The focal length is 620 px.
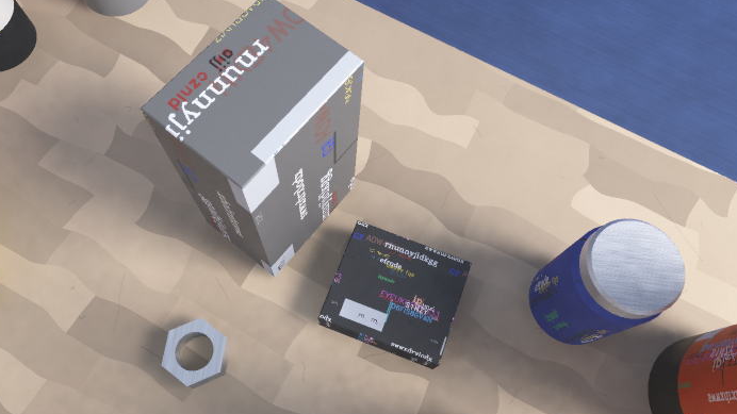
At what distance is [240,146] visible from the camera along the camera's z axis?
29.1 cm

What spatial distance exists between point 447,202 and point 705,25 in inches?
15.88

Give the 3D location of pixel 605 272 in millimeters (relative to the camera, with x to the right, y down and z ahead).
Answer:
(132, 36, 346)

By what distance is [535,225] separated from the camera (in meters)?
0.471

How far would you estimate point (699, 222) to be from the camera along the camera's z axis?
479 mm

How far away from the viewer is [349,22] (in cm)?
52.6

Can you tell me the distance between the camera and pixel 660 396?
41.6cm

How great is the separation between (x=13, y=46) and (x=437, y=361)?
402 mm

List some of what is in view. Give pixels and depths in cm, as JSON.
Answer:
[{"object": "nut", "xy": [178, 347], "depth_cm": 41.3}, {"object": "box", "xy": [395, 295], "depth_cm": 41.8}, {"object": "jar", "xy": [607, 282], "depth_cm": 34.4}]

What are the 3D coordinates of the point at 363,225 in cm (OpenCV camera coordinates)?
(-0.3, 1.3, 43.4)

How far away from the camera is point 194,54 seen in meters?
0.507

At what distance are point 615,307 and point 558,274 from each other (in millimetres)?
50

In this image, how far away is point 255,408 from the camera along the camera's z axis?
1.364ft

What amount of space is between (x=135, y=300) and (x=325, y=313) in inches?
5.43

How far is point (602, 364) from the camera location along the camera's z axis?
17.25 inches
